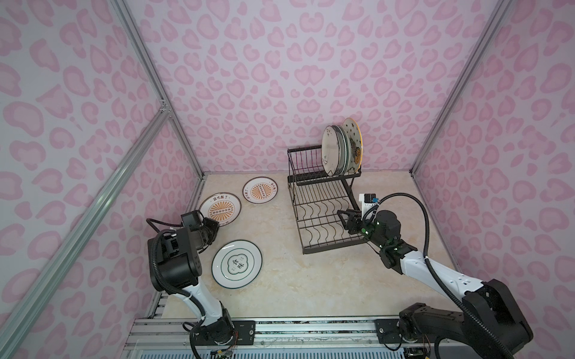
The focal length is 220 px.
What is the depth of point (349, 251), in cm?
93.8
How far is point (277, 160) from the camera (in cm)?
120.9
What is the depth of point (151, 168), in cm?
88.1
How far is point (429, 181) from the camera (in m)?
1.150
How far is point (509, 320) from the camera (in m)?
0.434
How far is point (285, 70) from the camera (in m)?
0.874
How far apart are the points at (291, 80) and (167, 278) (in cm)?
80.4
